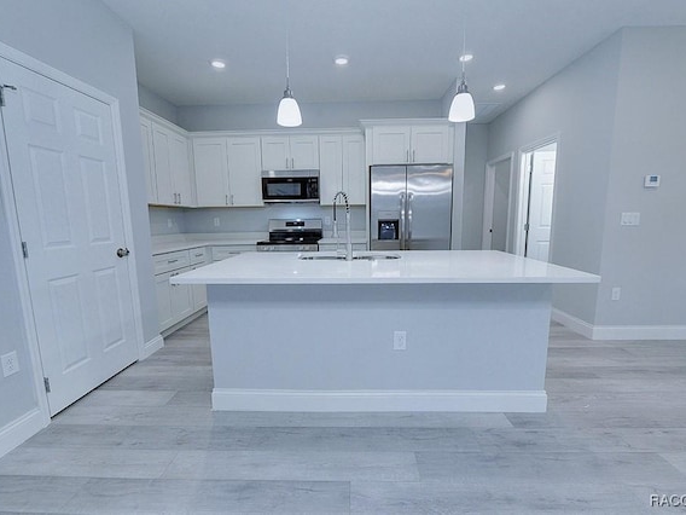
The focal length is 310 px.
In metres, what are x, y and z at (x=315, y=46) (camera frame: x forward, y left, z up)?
(2.94, 0.25, 1.96)

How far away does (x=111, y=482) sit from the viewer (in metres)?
1.47

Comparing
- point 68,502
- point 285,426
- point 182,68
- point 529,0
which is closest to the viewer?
point 68,502

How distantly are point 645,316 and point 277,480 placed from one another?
11.6ft

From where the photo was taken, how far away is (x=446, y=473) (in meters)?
1.46

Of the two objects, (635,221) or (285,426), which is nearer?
(285,426)

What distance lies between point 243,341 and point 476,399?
1471 millimetres

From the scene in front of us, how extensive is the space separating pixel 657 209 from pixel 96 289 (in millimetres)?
4646

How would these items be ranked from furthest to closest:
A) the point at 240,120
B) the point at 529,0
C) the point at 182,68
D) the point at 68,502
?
the point at 240,120 → the point at 182,68 → the point at 529,0 → the point at 68,502

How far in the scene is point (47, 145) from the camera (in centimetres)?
191

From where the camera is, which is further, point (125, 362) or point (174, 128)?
point (174, 128)

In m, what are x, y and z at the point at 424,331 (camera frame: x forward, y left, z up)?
(1.88, -0.49, -0.45)

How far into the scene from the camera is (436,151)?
3890mm

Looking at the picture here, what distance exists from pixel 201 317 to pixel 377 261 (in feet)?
9.23

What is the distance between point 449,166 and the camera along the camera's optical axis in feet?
12.5

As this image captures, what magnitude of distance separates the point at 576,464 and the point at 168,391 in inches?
96.8

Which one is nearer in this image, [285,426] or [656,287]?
[285,426]

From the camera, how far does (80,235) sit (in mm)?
2138

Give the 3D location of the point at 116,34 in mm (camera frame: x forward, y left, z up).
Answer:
(2486, 1749, 1725)

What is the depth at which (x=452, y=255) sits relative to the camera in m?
2.31

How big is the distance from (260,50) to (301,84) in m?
0.86

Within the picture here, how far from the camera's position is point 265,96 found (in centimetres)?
417

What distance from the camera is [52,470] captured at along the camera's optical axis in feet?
5.09
